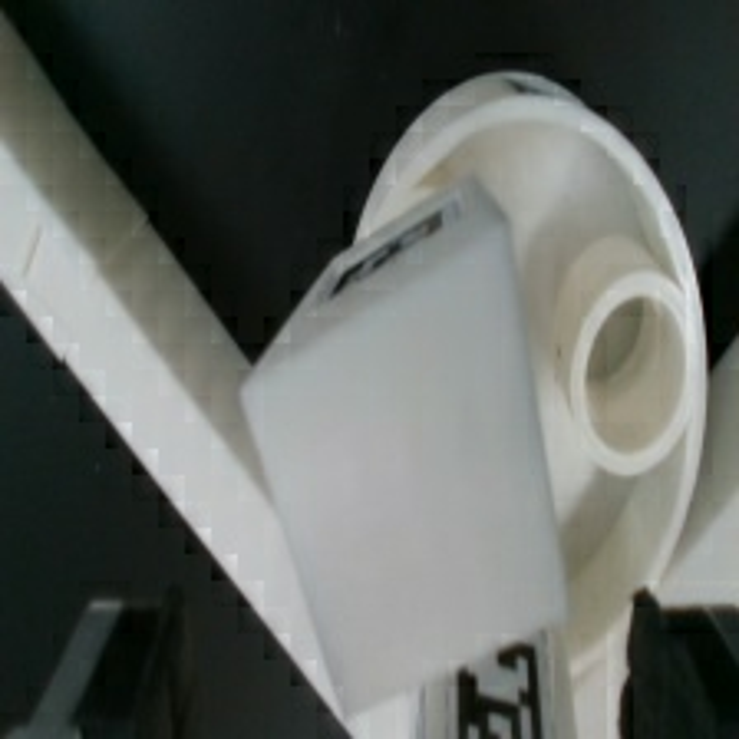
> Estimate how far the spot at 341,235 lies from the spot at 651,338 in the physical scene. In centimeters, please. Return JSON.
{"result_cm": 9.3}
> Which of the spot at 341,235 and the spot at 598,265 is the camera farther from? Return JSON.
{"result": "spot at 341,235"}
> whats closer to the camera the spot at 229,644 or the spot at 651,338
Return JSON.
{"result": "spot at 651,338"}
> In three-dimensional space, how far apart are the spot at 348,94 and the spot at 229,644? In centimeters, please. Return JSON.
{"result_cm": 12.7}
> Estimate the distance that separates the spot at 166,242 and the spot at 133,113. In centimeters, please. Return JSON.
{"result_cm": 2.4}
